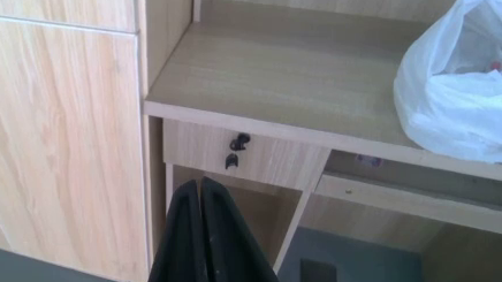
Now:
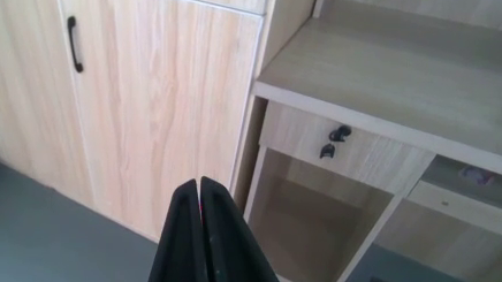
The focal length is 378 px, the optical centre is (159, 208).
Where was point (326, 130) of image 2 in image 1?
[226, 140]
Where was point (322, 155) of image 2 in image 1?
[228, 165]
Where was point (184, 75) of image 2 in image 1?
[70, 104]
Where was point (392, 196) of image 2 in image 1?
[301, 192]
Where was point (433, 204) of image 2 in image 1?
[338, 194]
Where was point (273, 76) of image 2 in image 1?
[162, 93]
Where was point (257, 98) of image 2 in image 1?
[151, 118]
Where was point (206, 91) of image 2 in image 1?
[97, 117]
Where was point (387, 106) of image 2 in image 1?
[278, 108]
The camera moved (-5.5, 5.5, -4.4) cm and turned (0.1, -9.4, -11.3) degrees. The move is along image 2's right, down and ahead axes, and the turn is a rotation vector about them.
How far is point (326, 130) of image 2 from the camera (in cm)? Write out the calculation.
In image 1: (226, 140)
Lens distortion: small
With the camera's turn undone = (226, 140) rotated by (-0.1, 9.4, 11.3) degrees = (305, 159)
Disparity in y = 159 - 130 = 29 px
Pixels from centre = 159 - 208 = -49 px
Depth = (focal length * move down - pixels from centre * move ahead) / disparity = (378 * 5.5 - (-49) * (-4.4)) / 29 = (2079 - 215.6) / 29 = 1863.4 / 29 = 64.3 cm
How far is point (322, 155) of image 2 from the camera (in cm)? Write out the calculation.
In image 1: (228, 165)
Lens distortion: small
With the camera's turn undone = (228, 165) rotated by (-0.1, 9.4, 11.3) degrees = (302, 185)
Disparity in y = 185 - 155 = 30 px
Pixels from centre = 185 - 208 = -23 px
Depth = (focal length * move down - pixels from centre * move ahead) / disparity = (378 * 5.5 - (-23) * (-4.4)) / 30 = (2079 - 101.2) / 30 = 1977.8 / 30 = 65.9 cm
